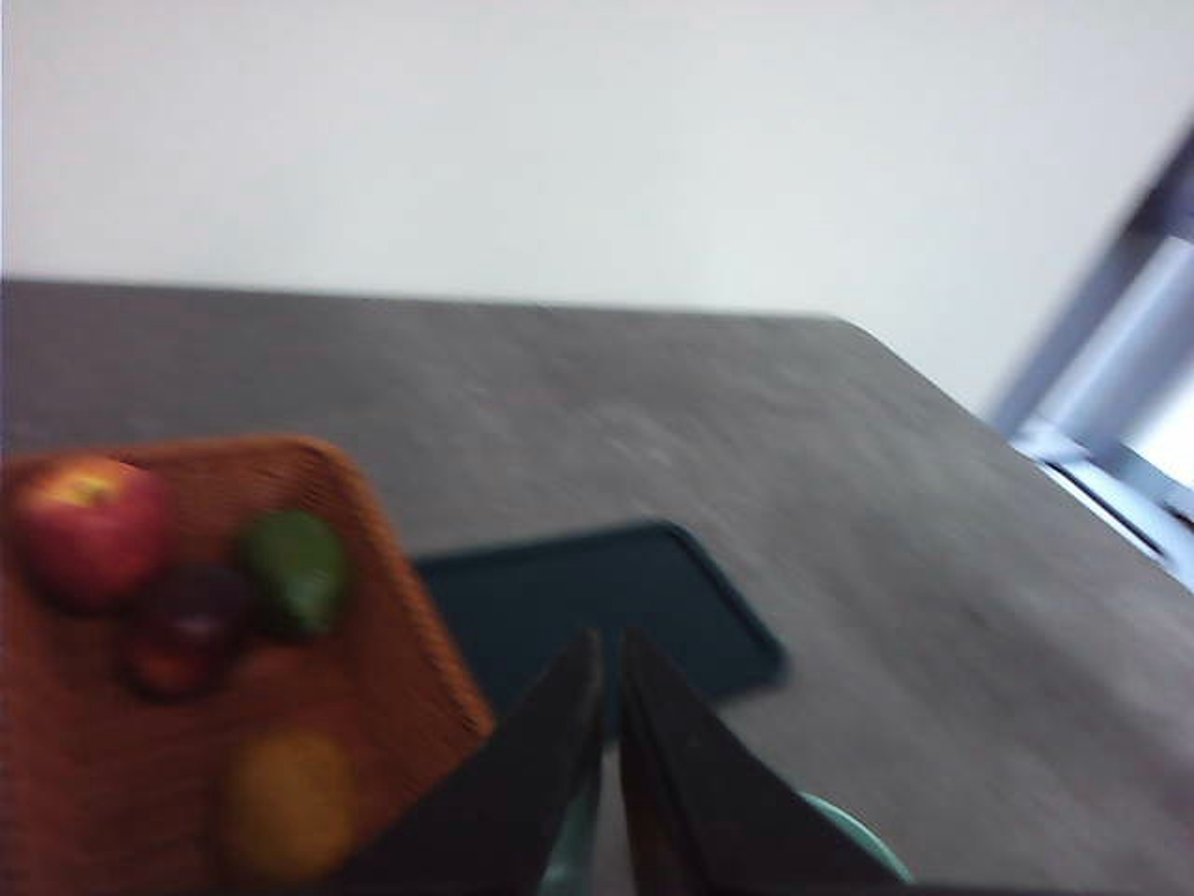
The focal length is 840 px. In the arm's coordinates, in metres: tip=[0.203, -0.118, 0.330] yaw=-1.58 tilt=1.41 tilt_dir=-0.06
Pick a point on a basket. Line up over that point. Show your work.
Basket: at (109, 773)
Going straight down, the gripper lands: below the image
Error right in the image ~ -0.150 m
Error up in the image ~ 0.165 m
Image right, in the arm's axes = (cos(yaw), sin(yaw)) = (cos(-1.58), sin(-1.58)) = (-0.009, -1.000)
Image up, in the arm's axes = (-sin(yaw), cos(yaw)) = (1.000, -0.009)
Move = error right * image right + error up * image up = -0.150 * (-0.009, -1.000) + 0.165 * (1.000, -0.009) = (0.166, 0.149) m
Goal = tip + move = (0.203, -0.118) + (0.166, 0.149) = (0.369, 0.031) m
Length of the move = sqrt(0.166**2 + 0.149**2) = 0.223 m
Lined up already (within 0.02 m)? 0.223 >= 0.02, so no
